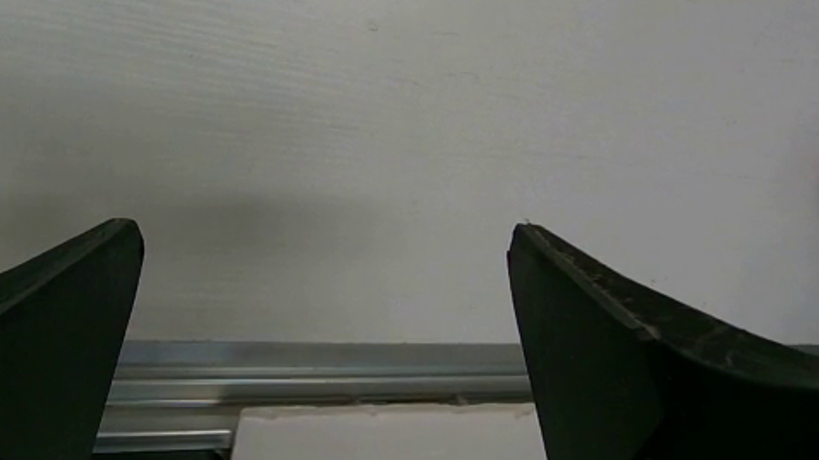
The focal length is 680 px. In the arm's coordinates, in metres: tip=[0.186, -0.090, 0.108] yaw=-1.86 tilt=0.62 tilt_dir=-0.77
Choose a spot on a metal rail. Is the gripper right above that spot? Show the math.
Metal rail: at (177, 395)
Going straight down, the gripper lands at: (245, 118)
Gap right in the picture ≈ -0.033 m
Gap up in the picture ≈ -0.120 m
Picture right, in the arm's axes = (cos(yaw), sin(yaw)) = (cos(-1.86), sin(-1.86)) = (-0.285, -0.958)
Picture up, in the arm's axes = (-sin(yaw), cos(yaw)) = (0.958, -0.285)
Move = gap right × picture right + gap up × picture up = -0.033 × (-0.285, -0.958) + (-0.120) × (0.958, -0.285) = (-0.106, 0.066) m
Goal = tip + move = (0.186, -0.090) + (-0.106, 0.066) = (0.080, -0.024) m
Distance to move = √((-0.106)² + 0.066²) = 0.125 m
Lined up (within 0.02 m)? 0.125 ≥ 0.02, so no
